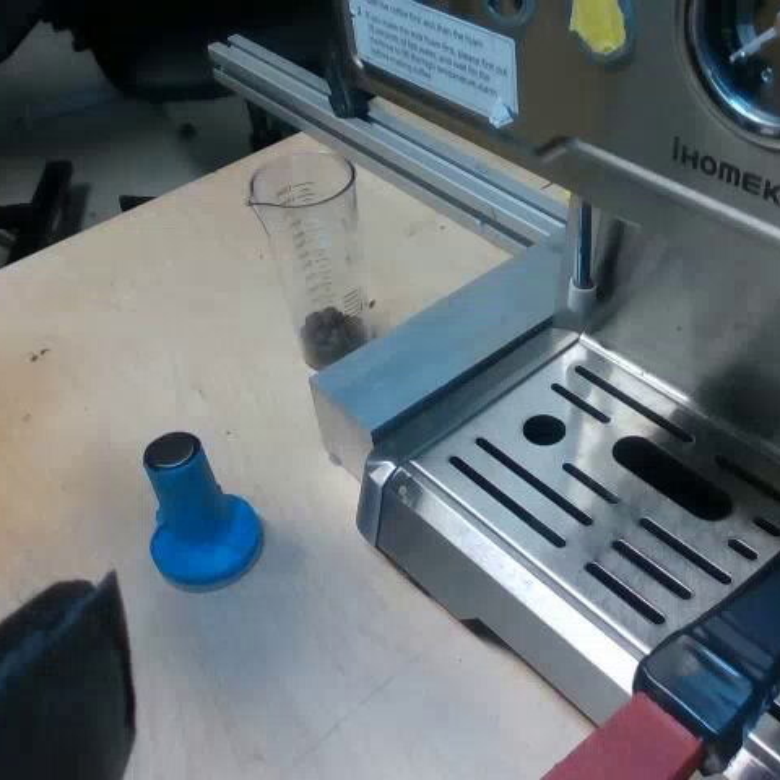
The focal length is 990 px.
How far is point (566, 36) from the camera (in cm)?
23.4
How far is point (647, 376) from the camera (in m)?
0.455
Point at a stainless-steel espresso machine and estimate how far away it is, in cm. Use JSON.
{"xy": [587, 446], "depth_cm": 42.8}
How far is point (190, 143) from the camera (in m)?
2.246
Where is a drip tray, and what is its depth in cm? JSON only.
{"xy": [608, 499], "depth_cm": 41.0}
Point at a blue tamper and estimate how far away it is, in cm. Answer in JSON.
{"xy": [207, 535], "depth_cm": 45.1}
